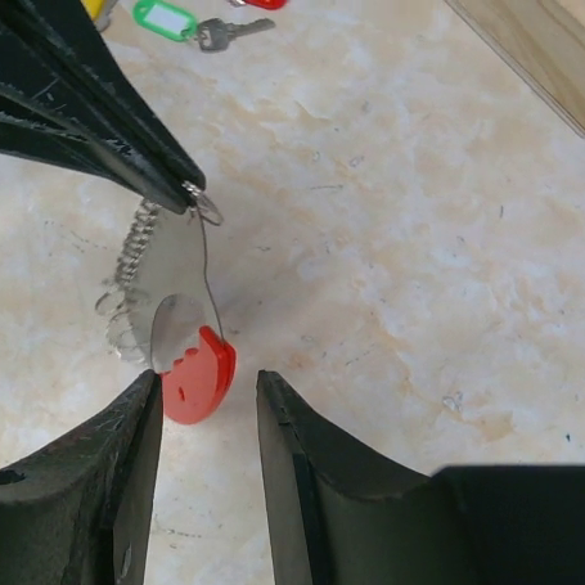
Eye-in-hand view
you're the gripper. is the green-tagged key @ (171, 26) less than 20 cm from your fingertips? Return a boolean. False
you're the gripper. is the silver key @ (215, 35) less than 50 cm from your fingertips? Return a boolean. True
